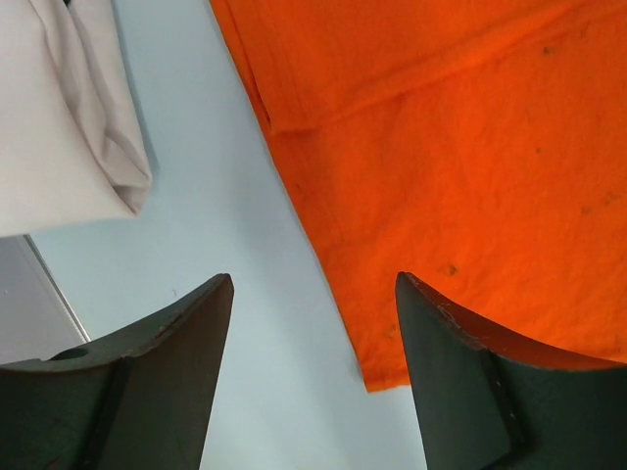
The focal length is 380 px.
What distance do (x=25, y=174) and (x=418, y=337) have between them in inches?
8.78

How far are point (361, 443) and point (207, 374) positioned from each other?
0.220 meters

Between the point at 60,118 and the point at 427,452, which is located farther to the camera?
the point at 60,118

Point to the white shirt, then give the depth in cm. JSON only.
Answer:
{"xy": [69, 109], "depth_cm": 20.2}

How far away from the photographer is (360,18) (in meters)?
0.193

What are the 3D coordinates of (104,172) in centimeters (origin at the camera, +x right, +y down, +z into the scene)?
(-11.9, -3.3, 21.4)

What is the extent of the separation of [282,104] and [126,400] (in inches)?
6.92

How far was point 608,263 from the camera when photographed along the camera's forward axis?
0.205 metres

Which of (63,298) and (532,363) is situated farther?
(63,298)

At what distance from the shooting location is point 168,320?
97mm

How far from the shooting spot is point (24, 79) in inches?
7.66

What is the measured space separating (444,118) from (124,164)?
182 millimetres

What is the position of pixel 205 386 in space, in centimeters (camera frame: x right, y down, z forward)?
(-3.4, 4.7, 11.6)

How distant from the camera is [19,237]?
324 millimetres

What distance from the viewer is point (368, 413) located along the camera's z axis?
279 mm

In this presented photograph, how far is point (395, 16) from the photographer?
0.189 metres

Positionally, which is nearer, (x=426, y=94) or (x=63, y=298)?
(x=426, y=94)

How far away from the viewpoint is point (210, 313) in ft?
0.396
